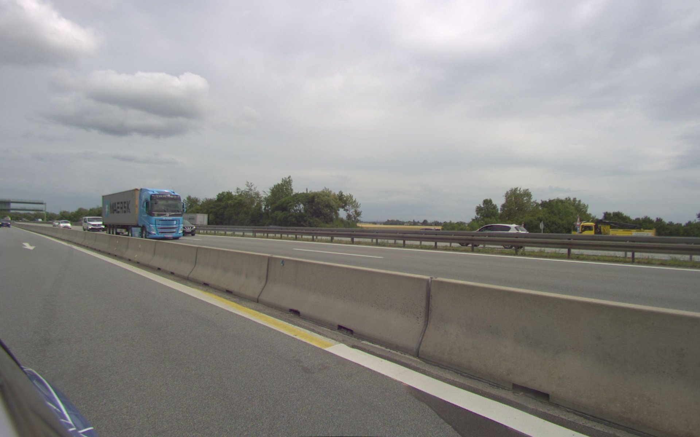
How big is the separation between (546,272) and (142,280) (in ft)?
35.9

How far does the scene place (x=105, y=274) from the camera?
10.2m

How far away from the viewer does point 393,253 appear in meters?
16.7

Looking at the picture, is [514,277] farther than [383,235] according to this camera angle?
No

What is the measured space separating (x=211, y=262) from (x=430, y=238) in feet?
40.7

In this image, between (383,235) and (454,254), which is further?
(383,235)

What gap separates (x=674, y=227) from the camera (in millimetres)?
48132

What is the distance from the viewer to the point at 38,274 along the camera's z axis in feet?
33.4

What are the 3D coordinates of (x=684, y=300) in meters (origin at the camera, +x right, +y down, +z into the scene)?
(6.13, 1.47, 6.56)

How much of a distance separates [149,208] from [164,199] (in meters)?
2.03

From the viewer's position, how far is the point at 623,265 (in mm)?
12074

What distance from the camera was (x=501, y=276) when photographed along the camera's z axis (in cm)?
973

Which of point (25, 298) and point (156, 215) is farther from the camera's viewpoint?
point (156, 215)

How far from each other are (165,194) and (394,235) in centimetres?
2056

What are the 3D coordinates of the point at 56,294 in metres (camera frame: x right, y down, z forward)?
(-5.75, 1.51, 7.26)

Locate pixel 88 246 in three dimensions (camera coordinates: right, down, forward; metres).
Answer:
(-14.11, 1.56, 20.04)

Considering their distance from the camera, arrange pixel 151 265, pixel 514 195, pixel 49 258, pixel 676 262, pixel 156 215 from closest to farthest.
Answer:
pixel 151 265, pixel 676 262, pixel 49 258, pixel 156 215, pixel 514 195

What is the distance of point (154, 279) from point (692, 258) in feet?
58.7

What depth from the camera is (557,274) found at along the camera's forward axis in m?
10.2

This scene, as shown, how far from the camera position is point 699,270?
1075 cm

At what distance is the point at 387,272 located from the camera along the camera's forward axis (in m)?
10.3

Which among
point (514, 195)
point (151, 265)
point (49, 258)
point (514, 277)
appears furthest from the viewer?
point (514, 195)

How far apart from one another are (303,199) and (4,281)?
6265 cm
